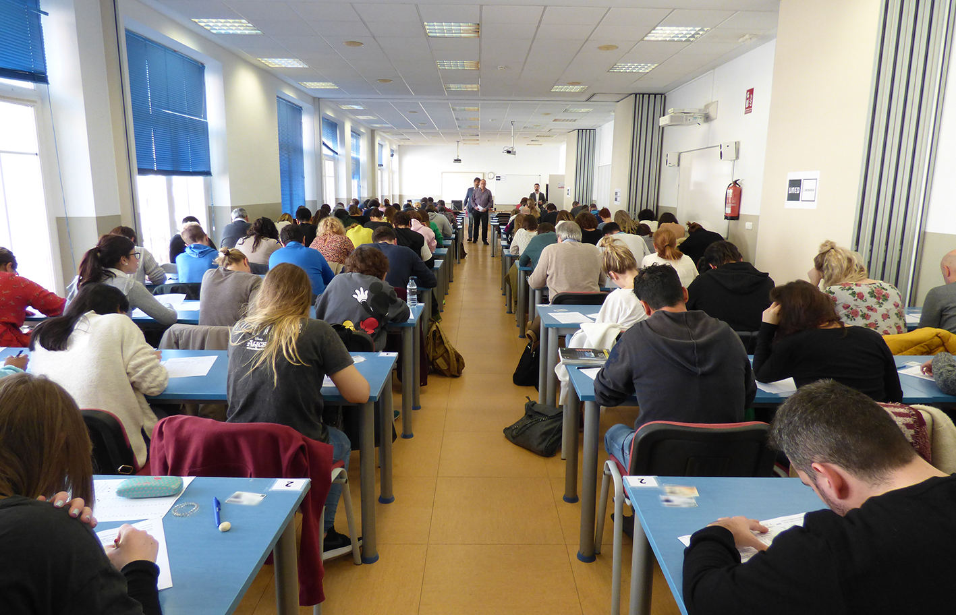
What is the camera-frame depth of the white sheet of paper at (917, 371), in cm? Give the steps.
Edge pixels: (897, 371), (933, 378)
Real size across the view ≈ 17.0 cm
Apparent size = √((933 - 897)² + (378 - 371)²) = 37 px
Focal length ≈ 580 px
Distance from the camera = focal length · real size / apparent size = 580 · 17.0 / 37 = 266.5 cm
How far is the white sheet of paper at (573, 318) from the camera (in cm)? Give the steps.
Edge pixels: (547, 313), (592, 320)
Real size across the view ≈ 27.8 cm
Apparent size = √((592 - 547)² + (320 - 313)²) = 46 px
Distance from the camera = focal length · real size / apparent size = 580 · 27.8 / 46 = 350.5 cm
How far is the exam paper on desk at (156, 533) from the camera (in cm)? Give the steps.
Edge pixels: (147, 519), (160, 590)
Real size across the view ≈ 16.1 cm
Apparent size = √((160 - 147)² + (590 - 519)²) = 72 px
Distance from the camera = focal length · real size / apparent size = 580 · 16.1 / 72 = 129.7 cm
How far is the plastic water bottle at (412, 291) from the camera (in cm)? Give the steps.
Edge pixels: (412, 276), (412, 307)
Real size across the view ≈ 23.1 cm
Apparent size = 307 - 276 = 31 px
Distance from the camera = focal length · real size / apparent size = 580 · 23.1 / 31 = 432.2 cm
